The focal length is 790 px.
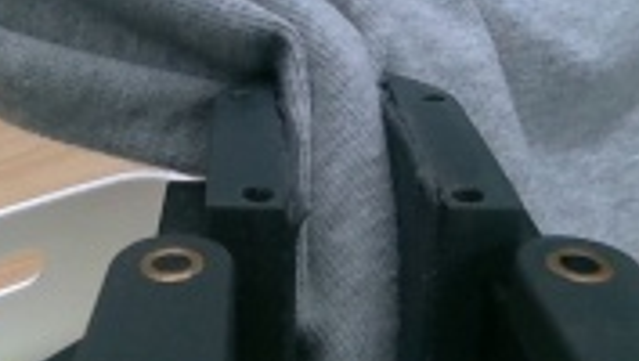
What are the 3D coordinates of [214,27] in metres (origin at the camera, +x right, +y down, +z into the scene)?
(-0.014, -0.020, 0.100)

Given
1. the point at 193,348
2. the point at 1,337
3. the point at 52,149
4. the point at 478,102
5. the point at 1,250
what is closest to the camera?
the point at 193,348

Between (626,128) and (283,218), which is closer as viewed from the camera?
(283,218)

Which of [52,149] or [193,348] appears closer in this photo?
[193,348]

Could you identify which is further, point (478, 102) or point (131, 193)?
point (131, 193)

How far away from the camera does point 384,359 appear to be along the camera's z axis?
9.1 cm

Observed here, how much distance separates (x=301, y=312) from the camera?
9.2 cm

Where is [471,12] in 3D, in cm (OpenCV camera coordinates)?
(2.5, -2.8, 12.9)

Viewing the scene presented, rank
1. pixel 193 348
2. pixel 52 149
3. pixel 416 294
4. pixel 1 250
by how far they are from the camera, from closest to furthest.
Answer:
pixel 193 348, pixel 416 294, pixel 1 250, pixel 52 149

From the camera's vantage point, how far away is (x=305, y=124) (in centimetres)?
9.8

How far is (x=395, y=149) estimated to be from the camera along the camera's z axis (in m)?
0.10

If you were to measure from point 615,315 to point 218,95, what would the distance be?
0.187 feet

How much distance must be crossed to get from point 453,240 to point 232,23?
41 millimetres

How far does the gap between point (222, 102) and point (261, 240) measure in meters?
0.03

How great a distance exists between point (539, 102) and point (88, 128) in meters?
0.08

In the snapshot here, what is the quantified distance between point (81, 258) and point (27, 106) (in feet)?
0.66

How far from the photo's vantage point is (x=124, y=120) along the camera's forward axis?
108 mm

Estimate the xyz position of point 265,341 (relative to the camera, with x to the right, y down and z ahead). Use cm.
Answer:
(-0.6, 1.6, 8.2)

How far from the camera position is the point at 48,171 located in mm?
399

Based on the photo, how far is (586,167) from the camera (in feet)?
0.49

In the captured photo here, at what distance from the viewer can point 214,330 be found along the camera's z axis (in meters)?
0.06

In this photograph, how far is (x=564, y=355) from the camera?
6.4 centimetres

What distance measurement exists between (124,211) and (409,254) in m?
0.22
